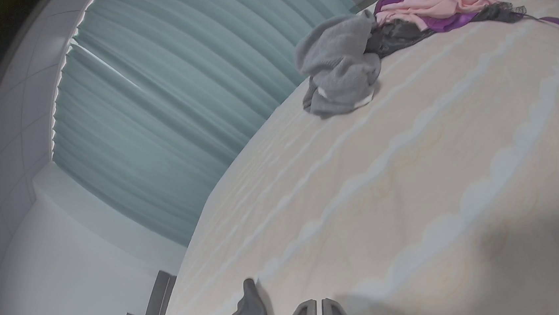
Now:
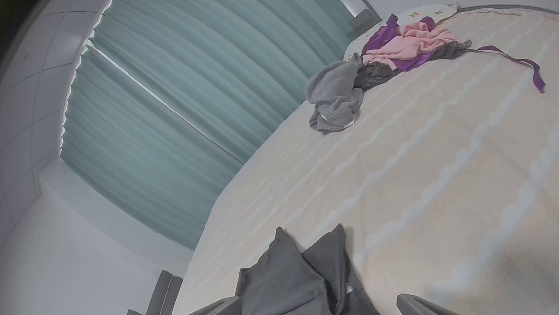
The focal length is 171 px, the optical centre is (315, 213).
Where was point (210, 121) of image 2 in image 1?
[200, 111]
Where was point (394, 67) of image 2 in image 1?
[423, 27]
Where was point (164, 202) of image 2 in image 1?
[158, 200]
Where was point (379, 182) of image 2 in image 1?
[457, 251]
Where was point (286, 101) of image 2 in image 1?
[283, 84]
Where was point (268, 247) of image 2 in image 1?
[235, 309]
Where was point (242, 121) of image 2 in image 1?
[234, 109]
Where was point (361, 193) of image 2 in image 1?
[408, 273]
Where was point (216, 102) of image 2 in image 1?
[205, 89]
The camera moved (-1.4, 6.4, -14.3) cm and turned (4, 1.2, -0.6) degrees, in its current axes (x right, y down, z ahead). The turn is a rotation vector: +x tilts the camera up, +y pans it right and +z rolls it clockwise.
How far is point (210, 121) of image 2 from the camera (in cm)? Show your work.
Same point in image 1: (200, 111)
Lens distortion: too large to triangulate
Depth ≈ 129.5 cm
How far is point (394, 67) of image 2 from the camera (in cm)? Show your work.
Same point in image 1: (423, 27)
Lens distortion: too large to triangulate
Depth ≈ 34.6 cm
